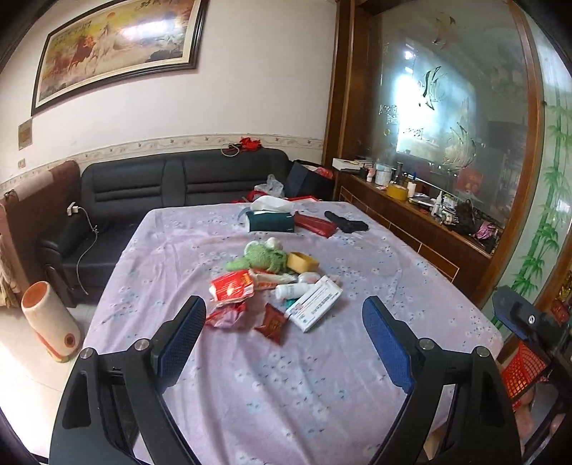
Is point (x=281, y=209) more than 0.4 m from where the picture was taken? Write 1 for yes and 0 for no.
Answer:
1
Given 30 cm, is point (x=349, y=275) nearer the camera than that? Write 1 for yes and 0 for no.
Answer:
0
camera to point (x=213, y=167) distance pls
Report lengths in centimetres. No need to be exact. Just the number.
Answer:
155
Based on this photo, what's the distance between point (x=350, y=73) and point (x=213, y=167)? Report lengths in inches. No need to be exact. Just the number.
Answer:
49
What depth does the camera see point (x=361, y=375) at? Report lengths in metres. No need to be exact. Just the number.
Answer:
0.29
